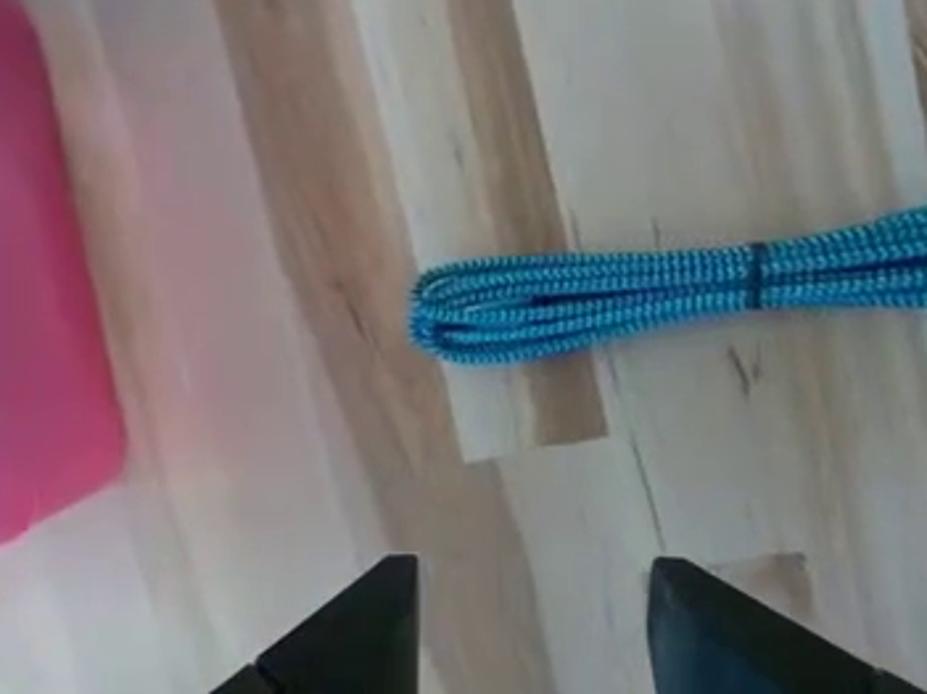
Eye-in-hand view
Q1. Check whether the pink bin seen at (3, 296) lies right of the TCP.
A1. No

Q2. Measure how far the pink bin seen at (3, 296) sits above or below the gripper's centerline in the wrist view. In centimeters, please.
A2. 1.6 cm up

